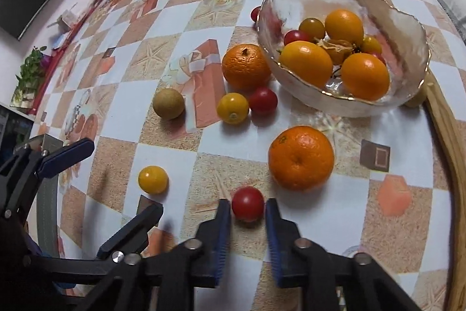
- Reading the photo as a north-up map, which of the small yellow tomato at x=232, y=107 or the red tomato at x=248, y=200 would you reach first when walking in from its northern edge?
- the small yellow tomato
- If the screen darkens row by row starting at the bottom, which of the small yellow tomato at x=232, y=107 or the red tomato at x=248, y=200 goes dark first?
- the red tomato
